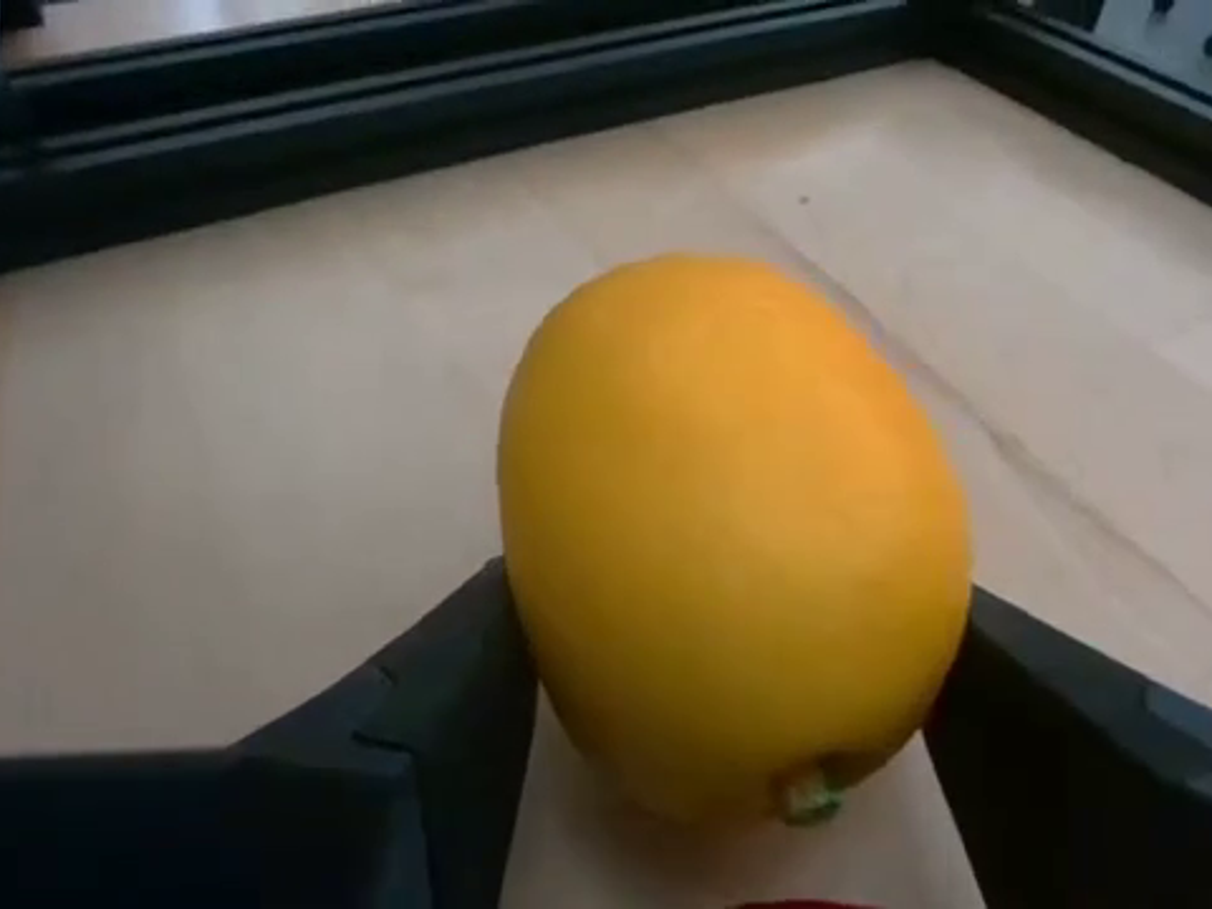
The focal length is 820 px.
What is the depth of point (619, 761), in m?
0.081
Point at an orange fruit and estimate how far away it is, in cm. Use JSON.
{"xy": [736, 528], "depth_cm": 7.5}
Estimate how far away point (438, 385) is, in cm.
17.0
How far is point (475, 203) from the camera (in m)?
0.220
